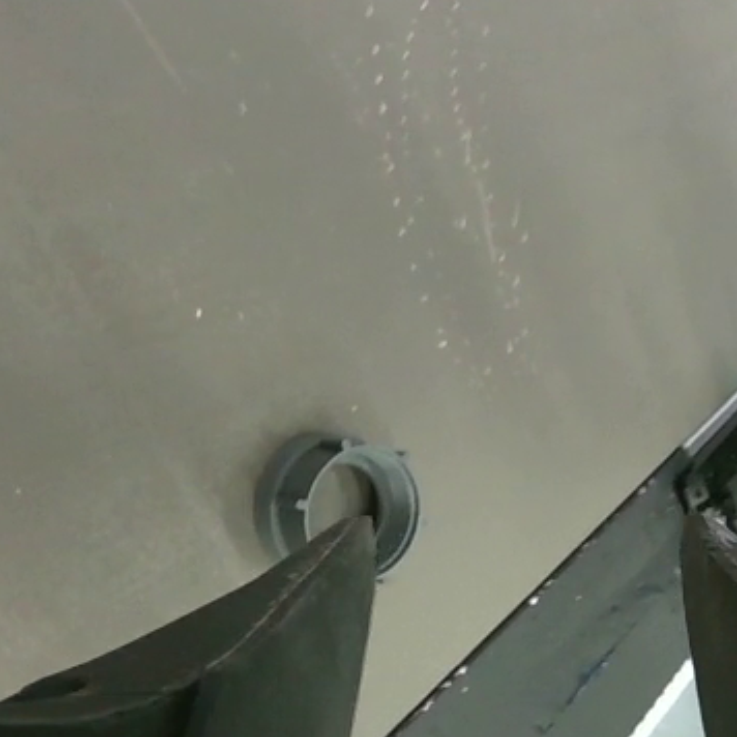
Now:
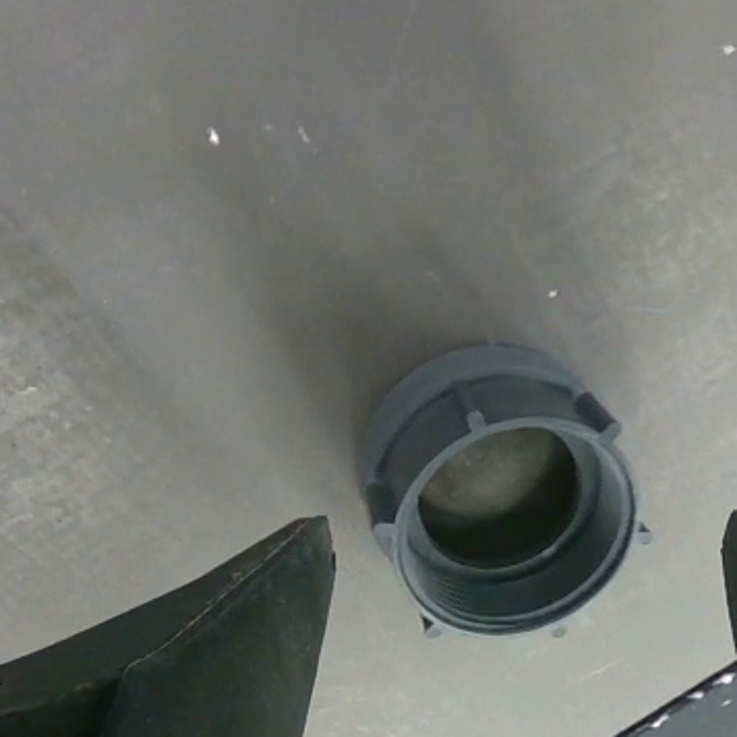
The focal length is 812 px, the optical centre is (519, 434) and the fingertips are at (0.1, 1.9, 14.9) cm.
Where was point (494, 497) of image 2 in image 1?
[333, 508]
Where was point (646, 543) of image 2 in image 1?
[424, 527]
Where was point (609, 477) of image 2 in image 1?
[400, 486]
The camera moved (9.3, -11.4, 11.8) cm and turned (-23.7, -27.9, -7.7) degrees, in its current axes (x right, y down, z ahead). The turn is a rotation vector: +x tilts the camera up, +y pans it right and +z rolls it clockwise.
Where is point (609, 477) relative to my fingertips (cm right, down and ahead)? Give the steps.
Match in image 1: (400, 486)
Lens distortion: small
Corrected for the turn = (400, 486) rotated by (23.7, 27.9, 7.7) degrees = (837, 136)
Disparity in y = 136 - 477 = -341 px
Pixels from centre = 136 - 434 = -298 px
Depth = (focal length · move down - pixels from centre · move ahead) / disparity = (812 · (-11.4) - (-298) · 11.8) / (-341) = (-9256.8 - (-3516.4)) / (-341) = -5740.4 / (-341) = 16.8 cm
Right of the camera = (x - centre x) · depth / focal length = (609 - 519) · 16.8 / 812 = 1.9 cm
Down from the camera = (y - centre y) · depth / focal length = (477 - 434) · 16.8 / 812 = 0.9 cm
Offset = (right, down, depth) - fingertips = (1.9, 0.9, 16.8) - (0.1, 1.9, 14.9) = (1.8, -1.0, 1.9) cm
Between the fingers? no
